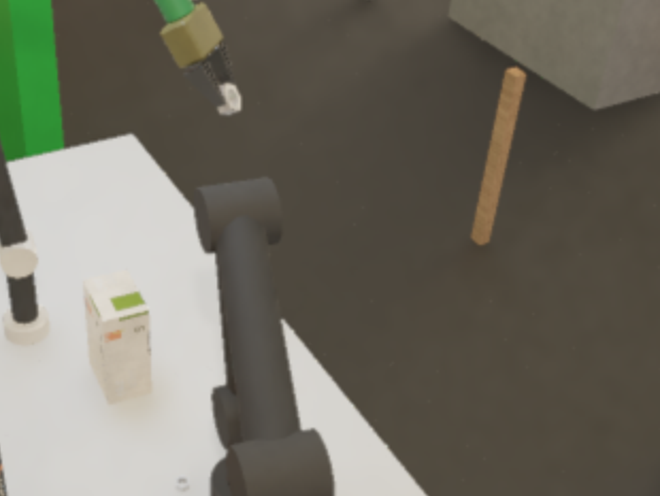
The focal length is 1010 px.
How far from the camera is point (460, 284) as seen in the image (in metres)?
2.896

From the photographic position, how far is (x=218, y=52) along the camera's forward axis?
143.4 centimetres

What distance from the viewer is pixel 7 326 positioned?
152.0 centimetres

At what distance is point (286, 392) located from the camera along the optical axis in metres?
1.010

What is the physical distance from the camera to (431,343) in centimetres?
268.3

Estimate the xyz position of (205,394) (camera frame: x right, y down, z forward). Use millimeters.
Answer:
(-186, 219, 1490)

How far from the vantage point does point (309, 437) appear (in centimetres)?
97.2

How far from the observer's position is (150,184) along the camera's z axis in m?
1.923

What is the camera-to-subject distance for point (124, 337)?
1391 millimetres

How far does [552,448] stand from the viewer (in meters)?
2.428
